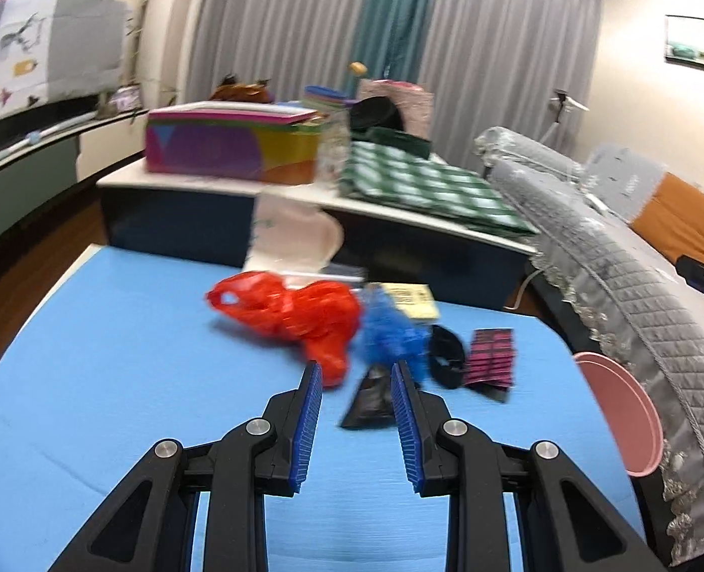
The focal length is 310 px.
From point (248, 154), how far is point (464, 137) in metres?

2.025m

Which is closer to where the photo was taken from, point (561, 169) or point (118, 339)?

point (118, 339)

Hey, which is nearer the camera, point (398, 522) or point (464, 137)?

point (398, 522)

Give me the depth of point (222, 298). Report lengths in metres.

0.265m

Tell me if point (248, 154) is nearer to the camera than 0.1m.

no

